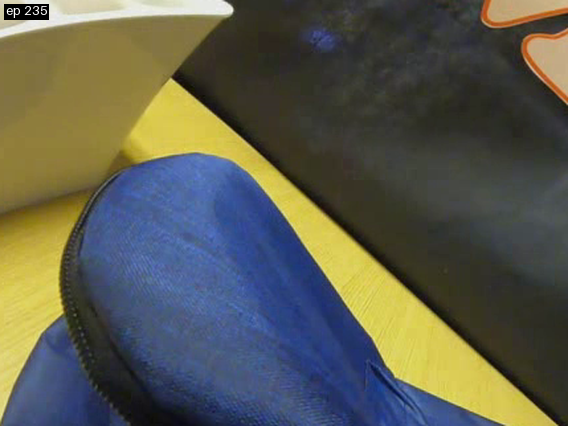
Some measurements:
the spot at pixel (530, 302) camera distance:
19.3 inches
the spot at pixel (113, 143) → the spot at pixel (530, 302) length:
21.2 inches
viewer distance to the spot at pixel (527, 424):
17.4 inches
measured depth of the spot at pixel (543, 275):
18.8 inches
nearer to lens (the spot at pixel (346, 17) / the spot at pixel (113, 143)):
the spot at pixel (113, 143)
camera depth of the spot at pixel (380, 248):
22.4 inches
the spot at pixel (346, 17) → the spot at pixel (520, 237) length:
16.0 inches
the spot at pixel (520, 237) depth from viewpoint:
19.0 inches
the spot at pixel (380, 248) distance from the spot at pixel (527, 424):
14.1 inches
